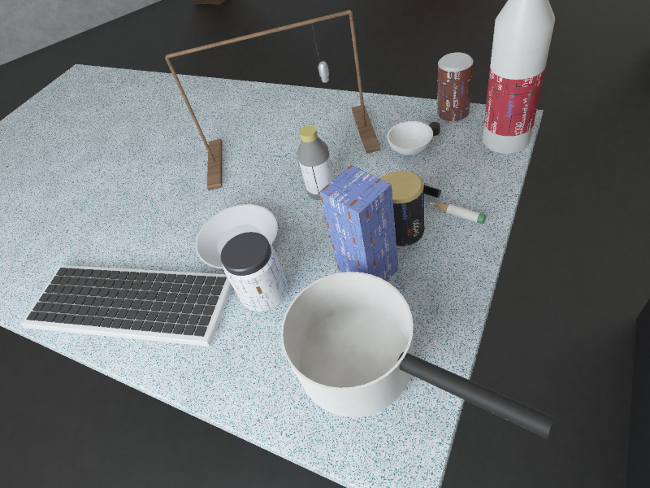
Operator: Depth estimate for the can at <407, 206>, please. Answer in centimeters. Return JSON.
Robot: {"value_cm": 69.7}
Operator: For my depth test, please say which of the box at <361, 223> and the bowl at <409, 137> is the farther object. Return JSON.
Robot: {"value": "bowl"}
Operator: Distance between the box at <361, 223> and the can at <407, 206> please
Answer in centimeters. Return JSON.
Robot: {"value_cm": 13.2}
Operator: Quick one: depth of the spot at pixel <528, 423> (centimeters)? Return JSON.
Robot: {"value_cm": 45.4}
Operator: depth check: the jar at <254, 271> vs the spot at pixel <81, 271>, which is farther
Return JSON.
Robot: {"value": "spot at pixel <81, 271>"}
Operator: What depth would a depth sensor at the camera report for the spot at pixel <534, 198> (centimeters)? Return JSON.
Robot: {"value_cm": 164.0}
Operator: When you look at this picture and think about how far things are from the camera, which would you say is nearer, the spot at pixel <603, 76> or the spot at pixel <500, 91>? Return JSON.
Robot: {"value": "spot at pixel <500, 91>"}
Operator: Would you say the spot at pixel <497, 425> or the spot at pixel <149, 328> is farther from the camera? Return JSON.
Robot: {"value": "spot at pixel <497, 425>"}
